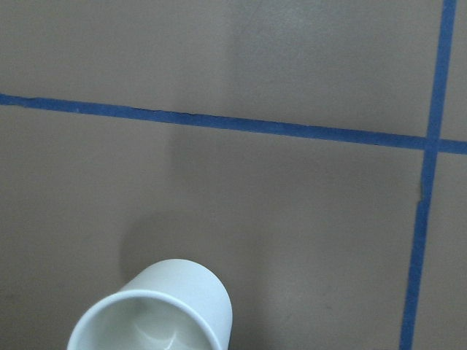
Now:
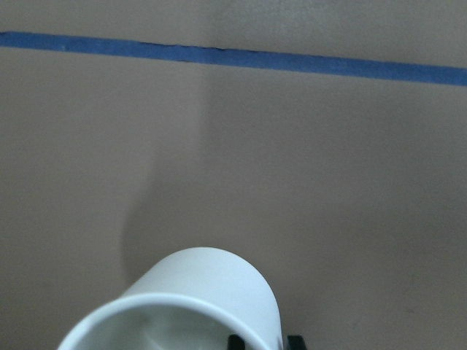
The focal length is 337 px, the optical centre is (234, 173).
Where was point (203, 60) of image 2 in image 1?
[179, 122]
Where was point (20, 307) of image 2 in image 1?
[42, 301]
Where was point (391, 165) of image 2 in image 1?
[314, 201]
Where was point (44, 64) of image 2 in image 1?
[63, 122]
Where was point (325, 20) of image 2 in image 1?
[266, 94]
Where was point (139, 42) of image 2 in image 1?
[132, 108]
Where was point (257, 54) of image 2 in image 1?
[218, 118]
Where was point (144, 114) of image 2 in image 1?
[136, 160]
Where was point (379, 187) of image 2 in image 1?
[306, 216]
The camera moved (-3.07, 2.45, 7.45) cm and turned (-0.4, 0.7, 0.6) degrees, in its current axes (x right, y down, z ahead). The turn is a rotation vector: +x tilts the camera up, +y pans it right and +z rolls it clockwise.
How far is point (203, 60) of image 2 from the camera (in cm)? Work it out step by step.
Same point in image 1: (179, 122)
Lens distortion: small
Without the rotation = (179, 122) rotated by (0.4, -0.7, -0.6) degrees = (174, 120)
Parallax in y = 120 - 60 = 60 px
Pixels from centre = 120 - 173 = -53 px
Depth = (focal length * move down - pixels from centre * move ahead) / parallax = (337 * 2.45 - (-53) * 7.45) / 60 = (825.65 - (-394.85)) / 60 = 1220.5 / 60 = 20.3 cm
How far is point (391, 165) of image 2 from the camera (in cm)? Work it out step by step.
Same point in image 1: (314, 201)
Lens distortion: small
Without the rotation = (314, 201) rotated by (0.4, -0.7, -0.6) degrees = (310, 198)
Parallax in x = 310 - 391 = -81 px
Pixels from centre = 310 - 234 = 76 px
Depth = (focal length * move right - pixels from centre * move ahead) / parallax = (337 * (-3.07) - 76 * 7.45) / (-81) = (-1034.59 - 566.2) / (-81) = -1600.79 / (-81) = 19.8 cm
